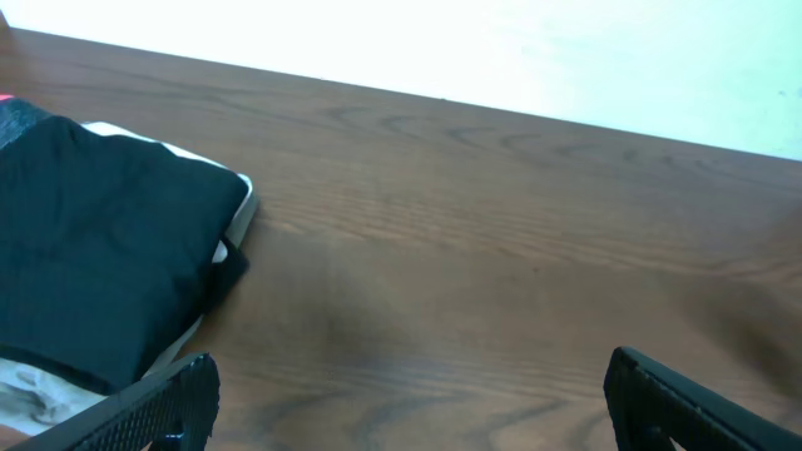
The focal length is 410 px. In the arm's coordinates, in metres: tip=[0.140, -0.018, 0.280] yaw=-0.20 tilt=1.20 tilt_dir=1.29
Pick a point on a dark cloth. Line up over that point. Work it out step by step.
Dark cloth: pixel (118, 211)
Spot straight below the gripper: below the image
Offset right in the image ~ -0.187 m
Offset up in the image ~ 0.174 m
Image right, in the arm's axes = (cos(yaw), sin(yaw)) = (cos(-0.20), sin(-0.20)) = (0.980, -0.199)
Image up, in the arm's axes = (-sin(yaw), cos(yaw)) = (0.199, 0.980)
Move = offset right * image right + offset up * image up = -0.187 * (0.980, -0.199) + 0.174 * (0.199, 0.980) = (-0.149, 0.208) m
New position = tip + move = (0.140, -0.018) + (-0.149, 0.208) = (-0.009, 0.190) m
Distance to move = sqrt((-0.149)**2 + 0.208**2) = 0.256 m
Lined up already (within 0.02 m)? 0.256 >= 0.02, so no
